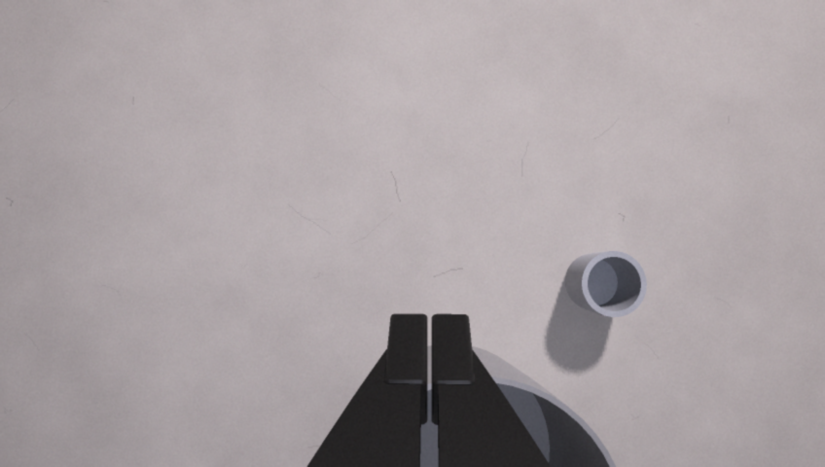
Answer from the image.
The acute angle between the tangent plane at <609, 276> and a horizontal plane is 0°.
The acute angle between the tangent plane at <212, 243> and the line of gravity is 90°.
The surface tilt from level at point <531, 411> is 0°.
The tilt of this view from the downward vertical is 4°.
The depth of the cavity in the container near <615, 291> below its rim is 0.02 meters.
